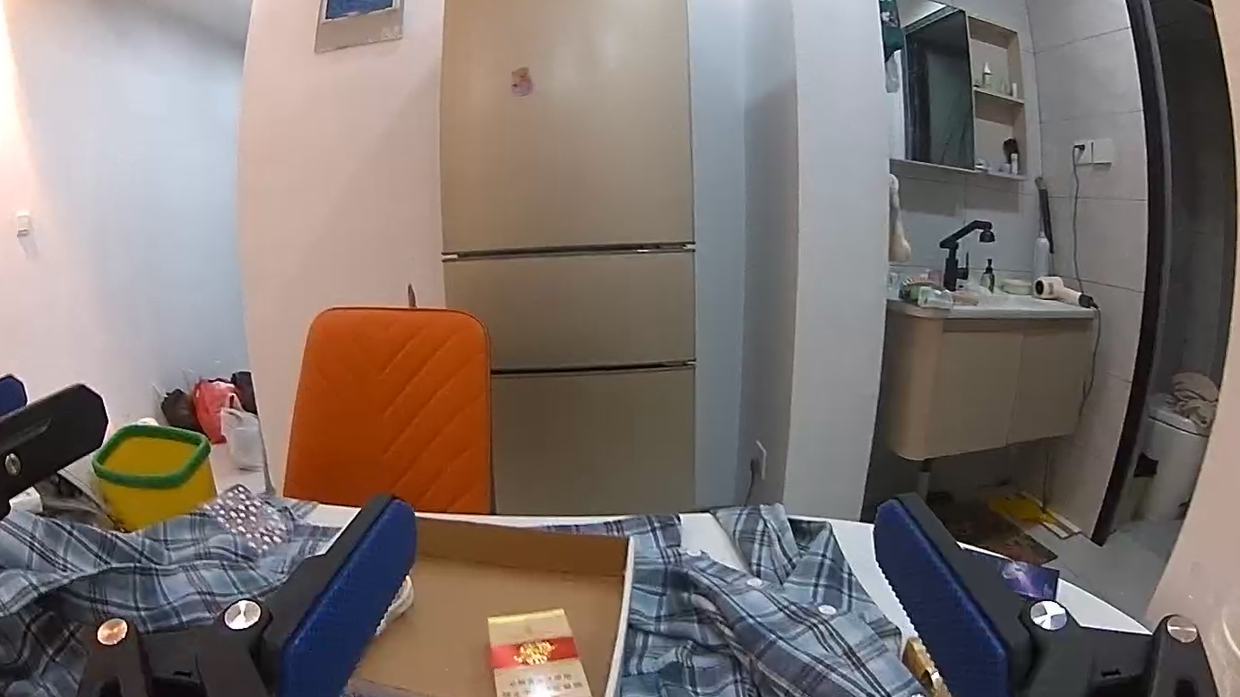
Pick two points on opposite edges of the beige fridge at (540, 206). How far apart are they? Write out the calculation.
Real size ≈ 51.0 cm
Endpoints: (441, 209), (691, 203)
Size in pixels = √((691 - 441)² + (209 - 203)²) = 250 px
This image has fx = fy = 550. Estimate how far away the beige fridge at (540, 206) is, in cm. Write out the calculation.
Distance from the camera = focal length × real size / size in pixels = 550 × 51.0 / 250 = 112.2 cm
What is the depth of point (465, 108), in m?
1.010
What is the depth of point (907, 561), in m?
0.087
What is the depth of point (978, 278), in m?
1.658
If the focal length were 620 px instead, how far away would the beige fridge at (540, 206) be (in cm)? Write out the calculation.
Distance from the camera = focal length × real size / size in pixels = 620 × 51.0 / 250 = 126.5 cm
